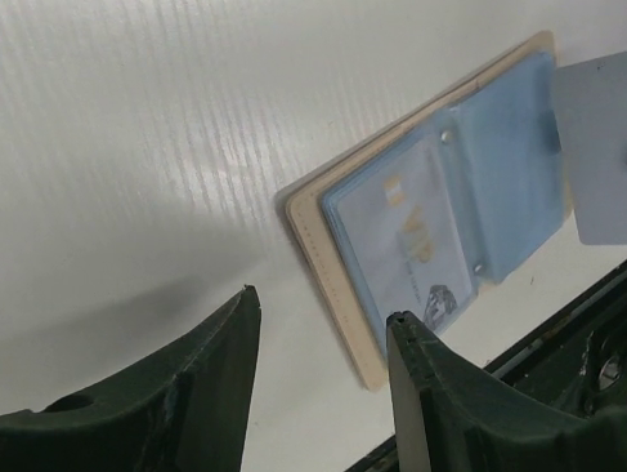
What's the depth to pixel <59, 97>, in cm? 13.8
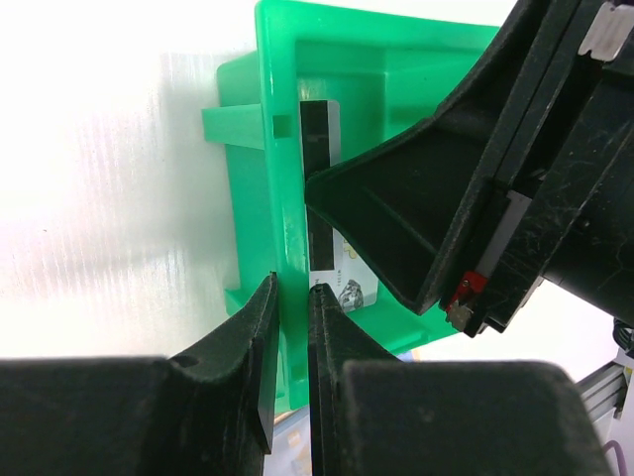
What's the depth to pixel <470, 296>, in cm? 11.7
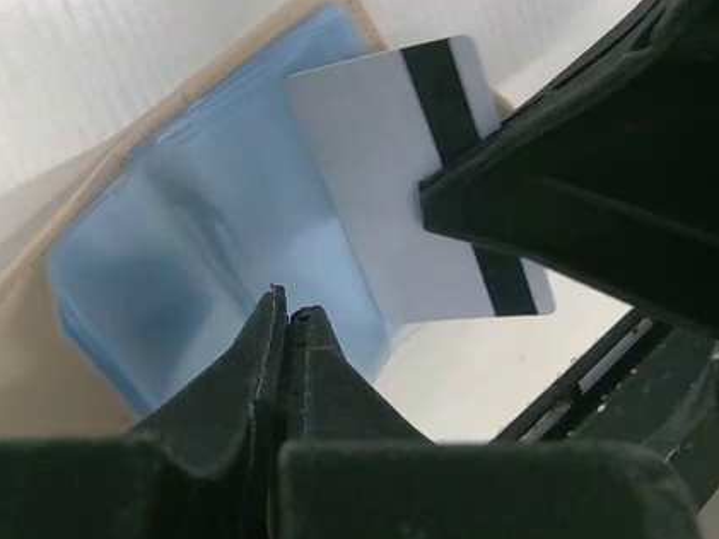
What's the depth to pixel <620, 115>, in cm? 12.9
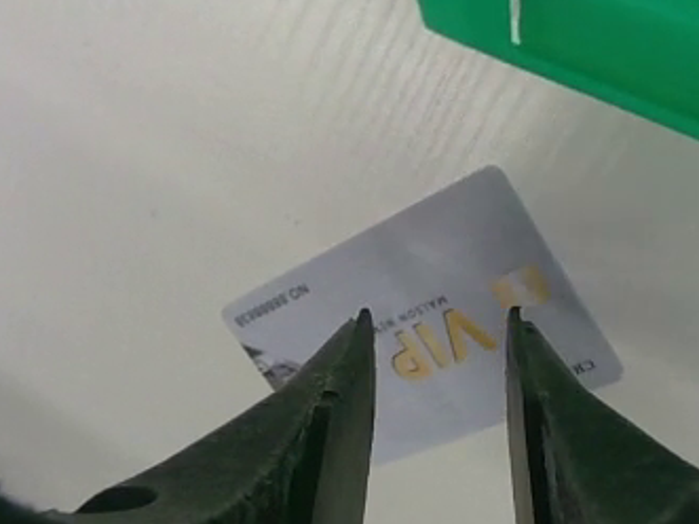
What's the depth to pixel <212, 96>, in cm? 18.4
